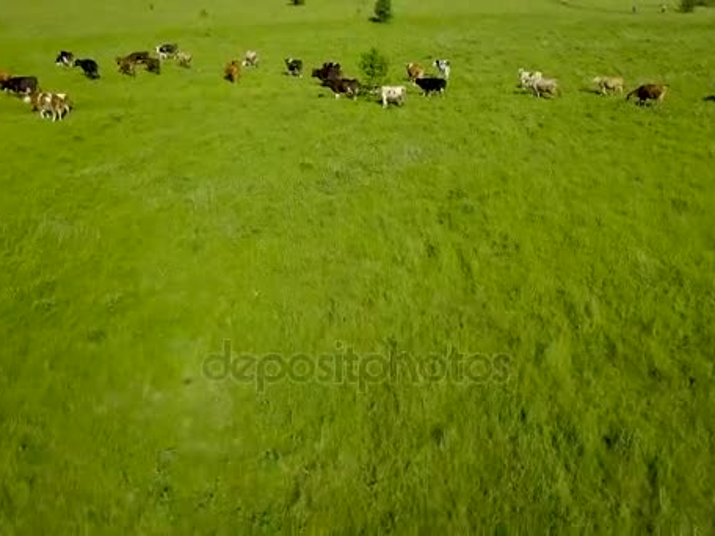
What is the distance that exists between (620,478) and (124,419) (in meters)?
11.8

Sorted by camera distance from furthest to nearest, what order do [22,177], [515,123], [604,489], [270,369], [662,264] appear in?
[515,123], [22,177], [662,264], [270,369], [604,489]

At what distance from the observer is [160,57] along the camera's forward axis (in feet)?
154

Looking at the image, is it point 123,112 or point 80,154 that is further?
point 123,112

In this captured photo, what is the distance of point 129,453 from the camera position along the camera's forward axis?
15221 millimetres

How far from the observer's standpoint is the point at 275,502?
47.7 ft

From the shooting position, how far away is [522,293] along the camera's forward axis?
783 inches

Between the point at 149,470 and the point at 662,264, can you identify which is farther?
the point at 662,264

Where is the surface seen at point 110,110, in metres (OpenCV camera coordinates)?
(-13.25, -8.45, 34.56)

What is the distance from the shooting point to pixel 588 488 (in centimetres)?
1460

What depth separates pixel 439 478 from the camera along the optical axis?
14950 millimetres

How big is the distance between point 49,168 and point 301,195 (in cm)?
1095

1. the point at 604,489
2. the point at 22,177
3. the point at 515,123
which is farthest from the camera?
the point at 515,123

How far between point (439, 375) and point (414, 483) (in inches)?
134

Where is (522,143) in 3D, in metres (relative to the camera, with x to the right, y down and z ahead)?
(7.44, -5.61, 29.03)

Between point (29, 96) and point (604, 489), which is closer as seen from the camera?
point (604, 489)

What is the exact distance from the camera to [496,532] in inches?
547

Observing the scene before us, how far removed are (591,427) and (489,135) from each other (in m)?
17.3

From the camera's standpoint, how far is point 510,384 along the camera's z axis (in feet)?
56.3

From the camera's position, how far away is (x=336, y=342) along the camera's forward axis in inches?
720

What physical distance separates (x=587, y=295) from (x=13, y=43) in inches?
1981

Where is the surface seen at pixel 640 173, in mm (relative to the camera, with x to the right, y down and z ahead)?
(11360, -3809, 25919)

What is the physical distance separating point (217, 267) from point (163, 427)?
20.4 feet
